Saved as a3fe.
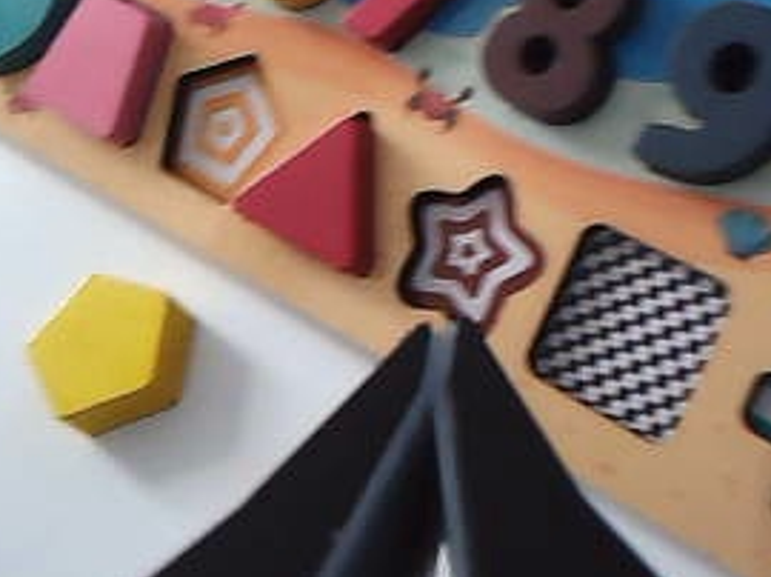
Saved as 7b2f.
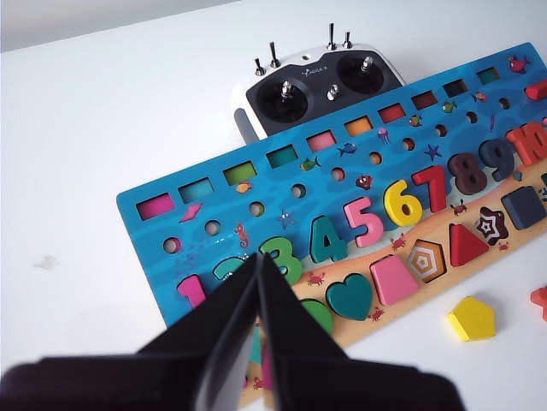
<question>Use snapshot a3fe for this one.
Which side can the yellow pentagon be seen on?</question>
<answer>left</answer>
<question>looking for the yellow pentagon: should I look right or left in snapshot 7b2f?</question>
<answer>right</answer>
